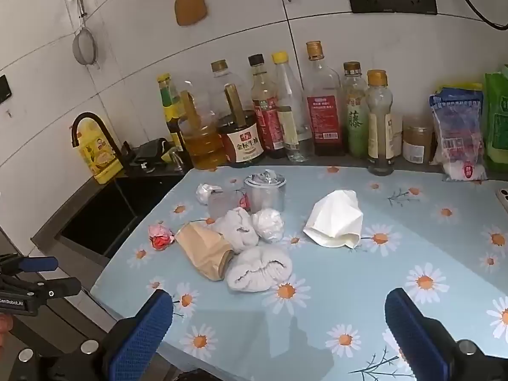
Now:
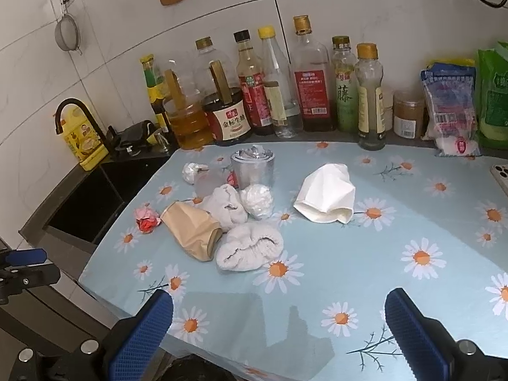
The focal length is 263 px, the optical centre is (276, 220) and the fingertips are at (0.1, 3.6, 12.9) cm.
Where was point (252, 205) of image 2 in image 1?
[263, 228]
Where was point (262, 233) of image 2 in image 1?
[271, 256]
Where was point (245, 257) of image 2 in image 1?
[255, 278]
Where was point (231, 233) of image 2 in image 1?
[242, 255]
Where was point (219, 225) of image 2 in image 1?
[230, 247]
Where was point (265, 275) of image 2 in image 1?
[274, 296]
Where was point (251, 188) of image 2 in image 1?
[263, 212]
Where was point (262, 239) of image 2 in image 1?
[272, 262]
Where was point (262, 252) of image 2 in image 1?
[271, 275]
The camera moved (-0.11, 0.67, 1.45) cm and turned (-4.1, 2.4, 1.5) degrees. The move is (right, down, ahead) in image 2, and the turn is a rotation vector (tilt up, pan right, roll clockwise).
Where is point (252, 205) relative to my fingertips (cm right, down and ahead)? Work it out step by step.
In image 1: (263, 228)
Lens distortion: small
With the camera's turn undone = (263, 228) rotated by (4.1, -2.4, -1.5) degrees = (252, 210)
Shift in y = 210 − 205 = 5 px, too small to triangulate
Estimated depth ≈ 36.9 cm
Right of the camera = (x − centre x) × depth / focal length = (252 − 276) × 36.9 / 263 = -3.4 cm
Down from the camera = (y − centre y) × depth / focal length = (205 − 220) × 36.9 / 263 = -2.1 cm
From the fingertips = (right, down, depth) − fingertips = (-3.4, -2.1, 36.9) − (0.1, 3.6, 12.9) = (-3.5, -5.7, 24.0) cm
Between the fingers? no
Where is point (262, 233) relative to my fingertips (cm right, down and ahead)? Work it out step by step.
In image 1: (271, 256)
Lens distortion: small
With the camera's turn undone = (271, 256) rotated by (4.1, -2.4, -1.5) degrees = (261, 237)
Shift in y = 237 − 233 = 4 px, too small to triangulate
Estimated depth ≈ 32.9 cm
Right of the camera = (x − centre x) × depth / focal length = (262 − 276) × 32.9 / 263 = -1.8 cm
Down from the camera = (y − centre y) × depth / focal length = (233 − 220) × 32.9 / 263 = 1.6 cm
From the fingertips = (right, down, depth) − fingertips = (-1.8, 1.6, 32.9) − (0.1, 3.6, 12.9) = (-1.9, -2.0, 20.0) cm
Between the fingers? no
